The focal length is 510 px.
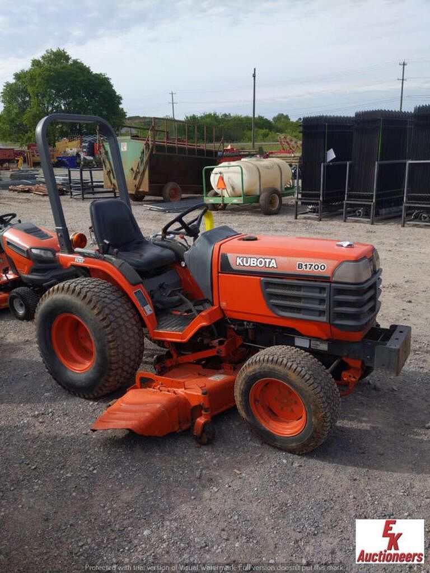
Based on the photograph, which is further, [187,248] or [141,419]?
[187,248]

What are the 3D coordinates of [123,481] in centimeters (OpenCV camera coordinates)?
(-53, 114, 297)

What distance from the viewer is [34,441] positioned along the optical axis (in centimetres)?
339

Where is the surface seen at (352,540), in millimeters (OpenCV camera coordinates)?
(672, 1242, 2488)

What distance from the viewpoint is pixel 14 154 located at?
3378cm

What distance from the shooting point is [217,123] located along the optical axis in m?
50.7

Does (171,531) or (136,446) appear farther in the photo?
(136,446)

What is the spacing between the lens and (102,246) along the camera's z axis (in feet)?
12.9

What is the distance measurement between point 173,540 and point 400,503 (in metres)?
1.22

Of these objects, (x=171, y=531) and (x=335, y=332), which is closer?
(x=171, y=531)

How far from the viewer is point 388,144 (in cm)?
1152

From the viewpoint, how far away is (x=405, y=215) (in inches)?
424

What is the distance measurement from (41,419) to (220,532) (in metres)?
1.71

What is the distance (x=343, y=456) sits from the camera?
313 cm

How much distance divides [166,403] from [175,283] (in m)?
1.22

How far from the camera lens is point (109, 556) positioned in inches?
95.7

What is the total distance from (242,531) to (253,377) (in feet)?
2.88

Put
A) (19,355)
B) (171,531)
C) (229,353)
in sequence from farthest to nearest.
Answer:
(19,355) > (229,353) > (171,531)

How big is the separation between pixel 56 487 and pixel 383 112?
419 inches

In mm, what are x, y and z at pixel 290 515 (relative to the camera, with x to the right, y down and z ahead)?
(393, 1196, 2652)

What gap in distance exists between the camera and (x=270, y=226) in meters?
11.3

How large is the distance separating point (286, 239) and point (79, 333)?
6.00ft

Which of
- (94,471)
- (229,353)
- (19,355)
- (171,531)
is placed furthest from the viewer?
(19,355)
